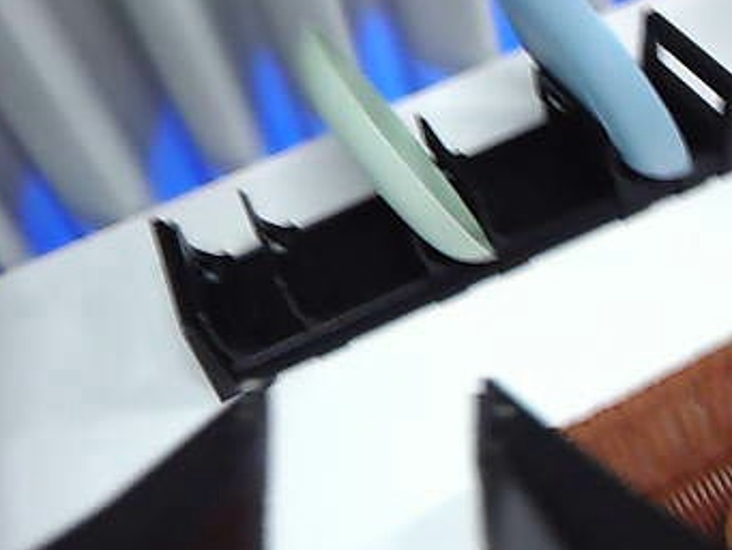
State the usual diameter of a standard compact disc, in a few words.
About 12 centimetres

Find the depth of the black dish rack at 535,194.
I'd say 704 millimetres.

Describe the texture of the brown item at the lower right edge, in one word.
Woven

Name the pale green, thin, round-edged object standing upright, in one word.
Plate

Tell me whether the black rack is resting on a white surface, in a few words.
Yes, it is.

